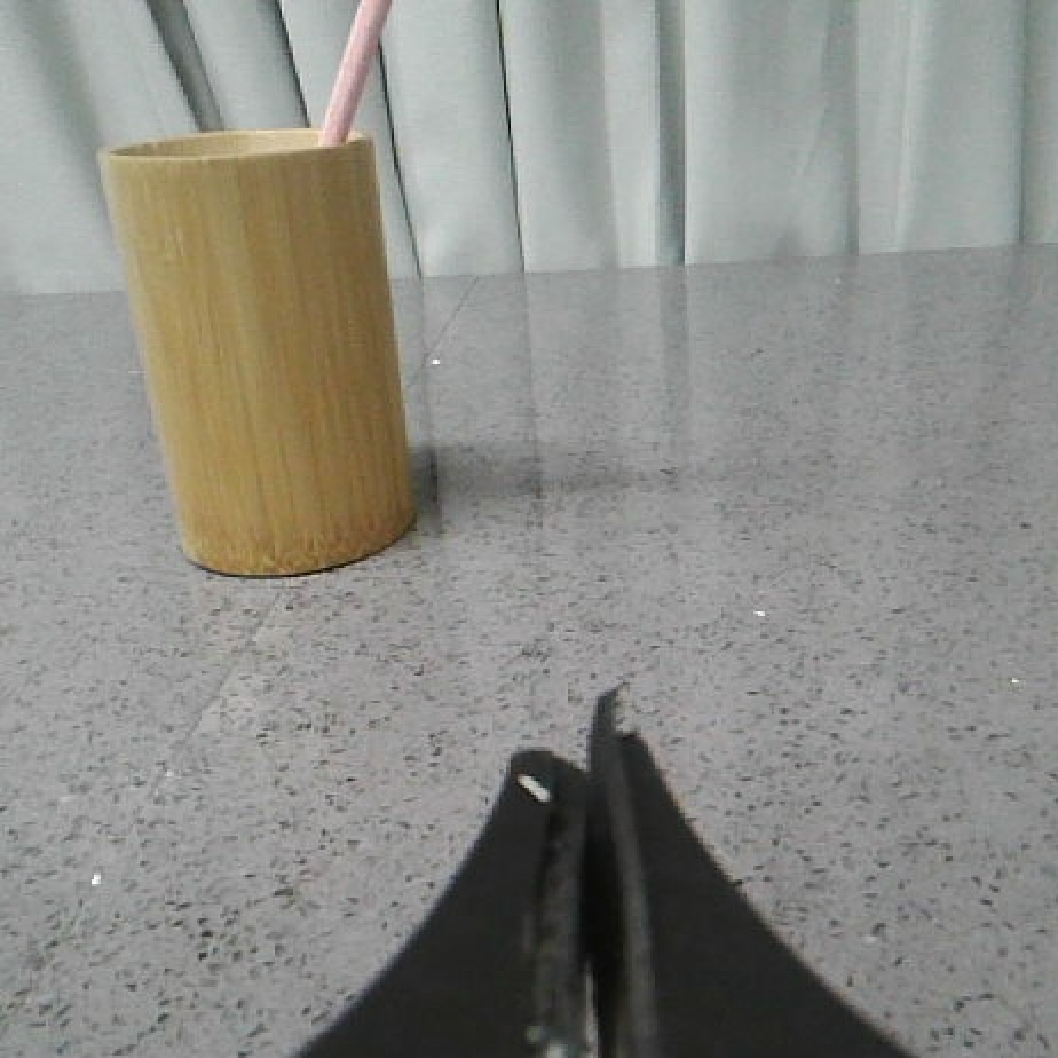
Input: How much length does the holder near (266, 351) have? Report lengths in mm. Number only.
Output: 151
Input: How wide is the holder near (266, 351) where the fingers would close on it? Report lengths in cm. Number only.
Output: 7.6
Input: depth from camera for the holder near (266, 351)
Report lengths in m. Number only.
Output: 0.334
